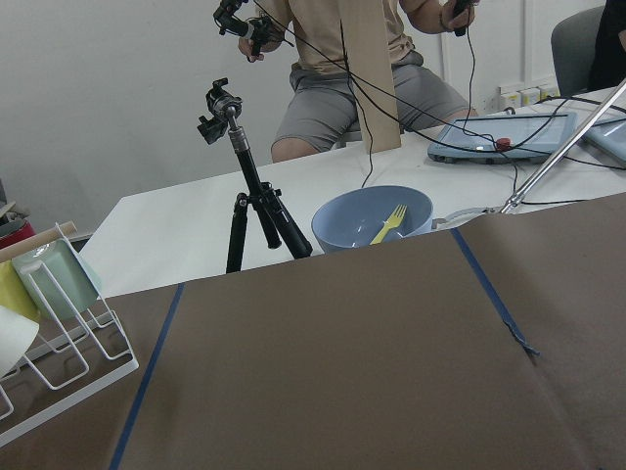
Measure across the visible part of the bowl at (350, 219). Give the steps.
True span ≈ 19.4 cm
Opposite edges: (312, 227), (431, 203)
Apparent span = √((431 − 312)² + (227 − 203)²) = 121 px
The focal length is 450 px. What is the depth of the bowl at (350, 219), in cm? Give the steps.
Depth = focal length × true span / apparent span = 450 × 19.4 / 121 = 72.1 cm
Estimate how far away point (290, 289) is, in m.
0.597
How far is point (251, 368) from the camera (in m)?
0.493
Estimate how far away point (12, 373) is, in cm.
57.5
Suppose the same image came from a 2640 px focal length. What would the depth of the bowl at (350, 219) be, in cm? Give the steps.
Depth = focal length × true span / apparent span = 2640 × 19.4 / 121 = 423.3 cm
